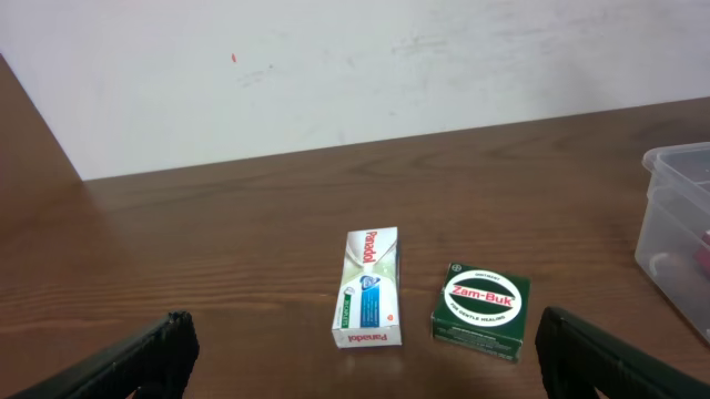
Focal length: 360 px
Left or right: where is the dark green square box @ (479, 314) relative to the jaws?
Answer: right
The gripper needs to line up with the white rectangular carton @ (366, 320); what side-to-side move does that take? I need it in mm. No need to be exact. Number only. Positive means right.
Answer: +8
After a 50 millimetres push forward along its pointing axis, is the end effector still shy of the white rectangular carton @ (366, 320)? True or false?
Answer: True.
How far in the gripper's pointing direction does the dark green square box @ (479, 314) lie beyond the fingertips? I need it in mm. No need to be exact. Number only.
Answer: 127
